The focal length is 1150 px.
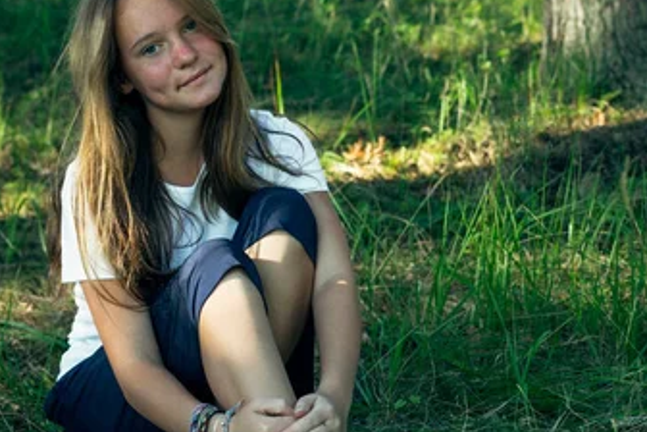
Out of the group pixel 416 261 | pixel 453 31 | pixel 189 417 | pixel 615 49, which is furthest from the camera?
pixel 453 31

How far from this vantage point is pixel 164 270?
2.74 metres

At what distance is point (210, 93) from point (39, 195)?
241cm

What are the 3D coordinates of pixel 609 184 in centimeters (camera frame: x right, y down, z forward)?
(108, -12, 432)

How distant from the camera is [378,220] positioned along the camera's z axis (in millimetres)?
4187

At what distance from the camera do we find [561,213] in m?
3.75

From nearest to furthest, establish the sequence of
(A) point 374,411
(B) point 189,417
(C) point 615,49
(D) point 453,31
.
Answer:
(B) point 189,417 → (A) point 374,411 → (C) point 615,49 → (D) point 453,31

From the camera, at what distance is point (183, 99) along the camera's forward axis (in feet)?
9.10

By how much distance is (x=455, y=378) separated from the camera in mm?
3182

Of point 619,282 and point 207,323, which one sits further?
point 619,282

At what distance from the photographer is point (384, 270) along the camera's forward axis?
3.92m

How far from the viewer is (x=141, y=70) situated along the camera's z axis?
2.75 meters

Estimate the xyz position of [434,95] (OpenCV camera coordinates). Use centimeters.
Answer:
(51, -55, 527)

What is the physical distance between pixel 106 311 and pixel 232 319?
1.14 ft

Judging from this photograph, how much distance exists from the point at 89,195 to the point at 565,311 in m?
1.43

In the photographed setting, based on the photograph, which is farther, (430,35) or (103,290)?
(430,35)

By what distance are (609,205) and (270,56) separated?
8.50 feet

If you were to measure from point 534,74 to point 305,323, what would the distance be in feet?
8.71

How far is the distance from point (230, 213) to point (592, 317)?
1113 mm

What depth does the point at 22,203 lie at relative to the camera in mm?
4872

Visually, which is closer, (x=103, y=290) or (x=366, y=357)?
(x=103, y=290)

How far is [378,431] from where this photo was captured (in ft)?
9.89

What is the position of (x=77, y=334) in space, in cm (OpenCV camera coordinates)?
(-61, 29, 289)
